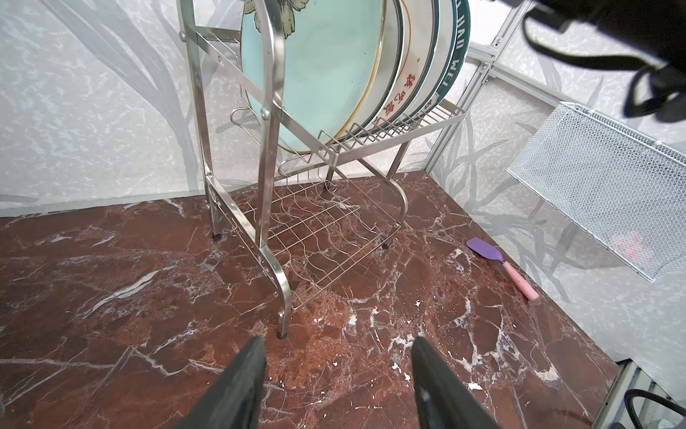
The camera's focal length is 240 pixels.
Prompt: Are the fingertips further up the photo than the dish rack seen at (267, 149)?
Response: Nope.

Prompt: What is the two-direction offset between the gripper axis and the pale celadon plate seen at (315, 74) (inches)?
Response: The in-plane displacement from the gripper axis to the pale celadon plate seen at (315, 74) amounts to 1.0 inches to the left and 3.8 inches up.

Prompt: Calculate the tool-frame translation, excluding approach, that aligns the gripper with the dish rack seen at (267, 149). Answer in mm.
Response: The in-plane displacement from the gripper axis to the dish rack seen at (267, 149) amounts to 68 millimetres to the left and 37 millimetres up.

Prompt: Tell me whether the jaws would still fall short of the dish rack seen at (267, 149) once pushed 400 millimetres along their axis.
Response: Nope

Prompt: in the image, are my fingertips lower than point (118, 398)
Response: Nope.

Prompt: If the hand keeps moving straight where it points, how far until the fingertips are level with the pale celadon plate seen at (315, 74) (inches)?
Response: Roughly 9.0 inches ahead of the tips.

